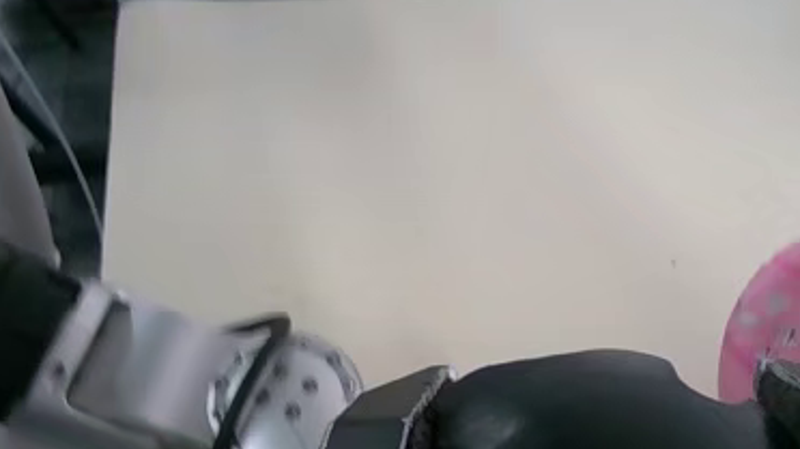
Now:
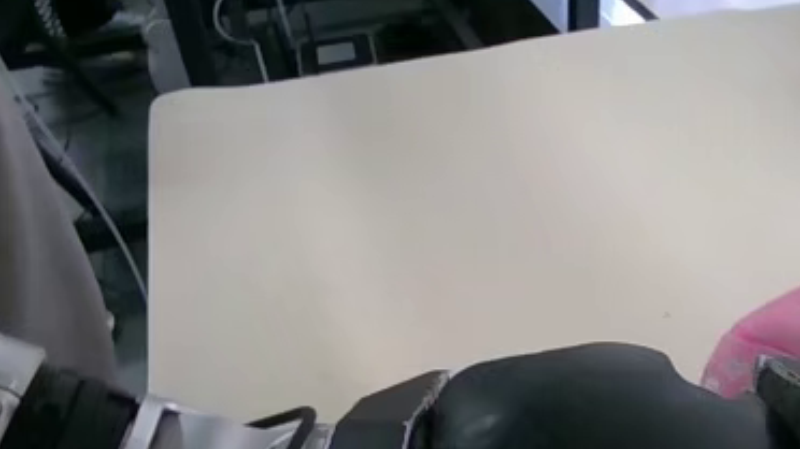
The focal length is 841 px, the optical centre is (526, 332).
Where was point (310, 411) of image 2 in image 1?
[284, 319]
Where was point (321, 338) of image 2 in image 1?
[293, 261]
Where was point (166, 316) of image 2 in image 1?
[120, 226]
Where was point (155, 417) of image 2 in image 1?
[102, 307]
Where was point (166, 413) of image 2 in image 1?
[115, 304]
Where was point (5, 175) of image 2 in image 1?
out of view
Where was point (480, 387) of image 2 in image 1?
on the gripper
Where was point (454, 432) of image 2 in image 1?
on the gripper
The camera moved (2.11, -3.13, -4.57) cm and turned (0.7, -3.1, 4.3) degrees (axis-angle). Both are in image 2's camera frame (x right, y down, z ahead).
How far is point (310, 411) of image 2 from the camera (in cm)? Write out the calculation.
In image 1: (284, 319)
Lens distortion: small
With the camera's turn undone = (284, 319) rotated by (-0.7, 3.1, -4.3) degrees = (333, 346)
Shift in y = 346 − 411 = -65 px
Pixels from centre = 346 − 332 = 14 px
Depth = (focal length × move down − pixels from centre × move ahead) ÷ shift = (841 × (-3.13) − 14 × (-4.57)) ÷ (-65) = (-2632.33 − (-63.98)) ÷ (-65) = -2568.35 ÷ (-65) = 39.5 cm
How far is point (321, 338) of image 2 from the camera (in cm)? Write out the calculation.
In image 1: (293, 261)
Lens distortion: small
With the camera's turn undone = (293, 261) rotated by (-0.7, 3.1, -4.3) degrees = (337, 288)
Shift in y = 288 − 338 = -50 px
Pixels from centre = 288 − 332 = -44 px
Depth = (focal length × move down − pixels from centre × move ahead) ÷ shift = (841 × (-3.13) − (-44) × (-4.57)) ÷ (-50) = (-2632.33 − 201.08) ÷ (-50) = -2833.41 ÷ (-50) = 56.7 cm
